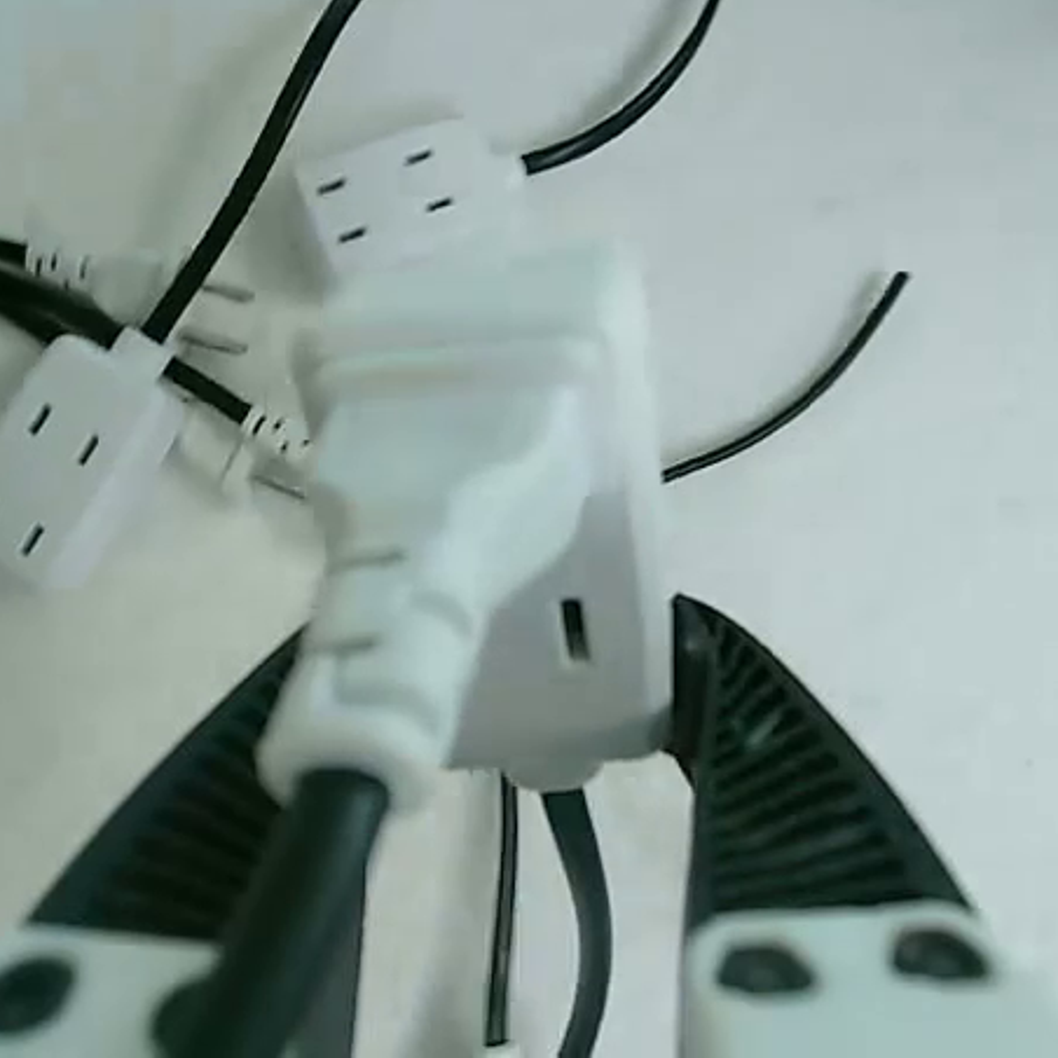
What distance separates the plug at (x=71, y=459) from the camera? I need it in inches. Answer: 9.0 in
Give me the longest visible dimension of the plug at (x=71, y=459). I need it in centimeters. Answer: 5.7 cm
